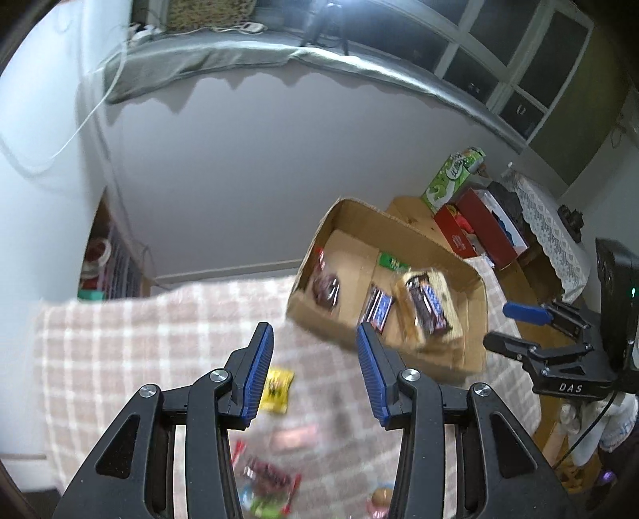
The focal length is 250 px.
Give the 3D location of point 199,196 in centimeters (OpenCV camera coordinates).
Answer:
(-32.7, -19.7, 62.4)

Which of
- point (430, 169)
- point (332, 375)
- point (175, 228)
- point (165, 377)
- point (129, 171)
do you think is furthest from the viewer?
point (430, 169)

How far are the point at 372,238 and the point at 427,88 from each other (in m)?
0.529

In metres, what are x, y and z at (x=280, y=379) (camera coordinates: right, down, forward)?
(-0.036, 0.118, 0.233)

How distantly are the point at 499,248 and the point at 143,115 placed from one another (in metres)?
1.104

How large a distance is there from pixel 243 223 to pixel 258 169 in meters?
0.226

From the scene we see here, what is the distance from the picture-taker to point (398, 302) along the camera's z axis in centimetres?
31.4

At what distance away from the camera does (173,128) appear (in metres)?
0.424

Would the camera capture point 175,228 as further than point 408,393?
Yes

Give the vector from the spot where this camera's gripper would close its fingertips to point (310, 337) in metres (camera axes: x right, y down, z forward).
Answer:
(-0.005, 0.047, 0.145)

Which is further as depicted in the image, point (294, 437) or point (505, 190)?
point (505, 190)

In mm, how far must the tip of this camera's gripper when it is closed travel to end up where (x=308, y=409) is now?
155

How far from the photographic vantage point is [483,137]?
685 millimetres

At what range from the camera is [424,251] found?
34.0cm

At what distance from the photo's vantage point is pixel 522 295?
832 millimetres

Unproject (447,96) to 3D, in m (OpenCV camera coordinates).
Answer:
(0.424, -0.539, 0.561)

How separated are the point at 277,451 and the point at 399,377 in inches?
8.05

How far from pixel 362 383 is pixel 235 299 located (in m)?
0.178

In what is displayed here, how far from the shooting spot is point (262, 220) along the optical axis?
0.801 meters

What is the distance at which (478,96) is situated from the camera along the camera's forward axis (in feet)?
4.112

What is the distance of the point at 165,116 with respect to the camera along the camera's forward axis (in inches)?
15.38

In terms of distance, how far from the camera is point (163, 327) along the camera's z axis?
0.757 ft

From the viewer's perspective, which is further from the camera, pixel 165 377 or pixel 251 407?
pixel 165 377

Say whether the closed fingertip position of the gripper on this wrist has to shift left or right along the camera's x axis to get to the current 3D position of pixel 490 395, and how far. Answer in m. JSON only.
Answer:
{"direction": "right", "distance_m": 0.060}

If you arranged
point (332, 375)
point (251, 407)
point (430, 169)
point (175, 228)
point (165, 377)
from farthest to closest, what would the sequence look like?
point (430, 169) > point (175, 228) > point (332, 375) > point (165, 377) > point (251, 407)

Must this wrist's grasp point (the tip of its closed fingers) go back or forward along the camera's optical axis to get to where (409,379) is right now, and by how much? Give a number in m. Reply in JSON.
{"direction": "back", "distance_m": 0.057}

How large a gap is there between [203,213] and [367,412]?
68.2 cm
